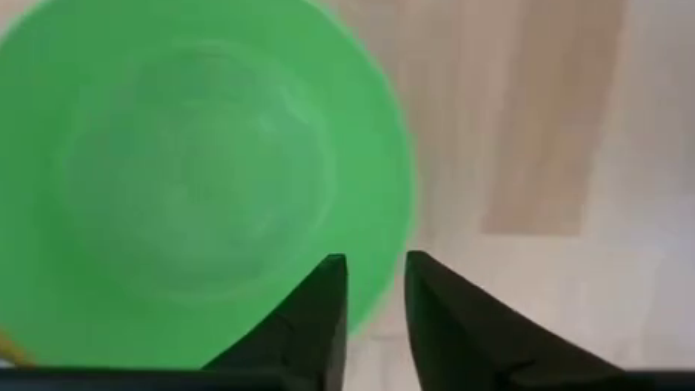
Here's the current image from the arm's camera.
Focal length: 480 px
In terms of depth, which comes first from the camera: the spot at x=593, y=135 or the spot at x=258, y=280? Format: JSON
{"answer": "spot at x=258, y=280"}

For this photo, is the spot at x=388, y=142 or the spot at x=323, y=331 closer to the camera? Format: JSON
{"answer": "spot at x=323, y=331"}

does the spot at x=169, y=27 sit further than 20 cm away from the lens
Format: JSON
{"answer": false}

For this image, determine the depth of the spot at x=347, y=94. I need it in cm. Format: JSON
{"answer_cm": 14.0}

